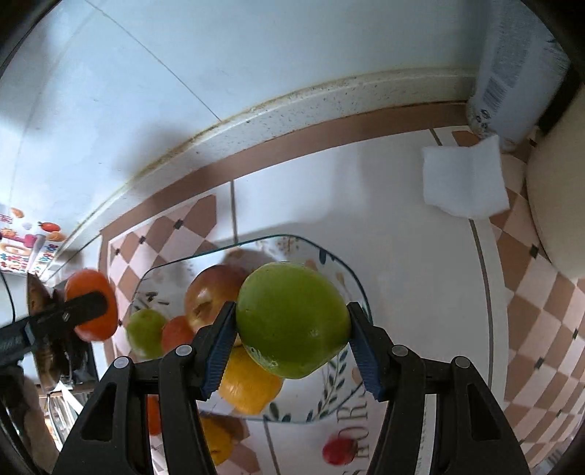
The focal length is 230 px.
> need distance the small green fruit at (144, 331) to the red-yellow apple at (208, 292)
0.11 meters
> Is it the case that the small green fruit at (144, 331) is closer to the camera than the yellow-orange citrus at (249, 384)? Answer yes or no.
No
> I wonder if the green apple at (293, 318) is further away from the camera than the white folded cloth at (463, 179). Answer yes or no.
No
> Tell which is farther away: the spot at pixel (274, 429) or the red-yellow apple at (208, 292).
The spot at pixel (274, 429)
> What's the z-distance of the small orange-red fruit at (176, 334) from the camera?
0.16 meters
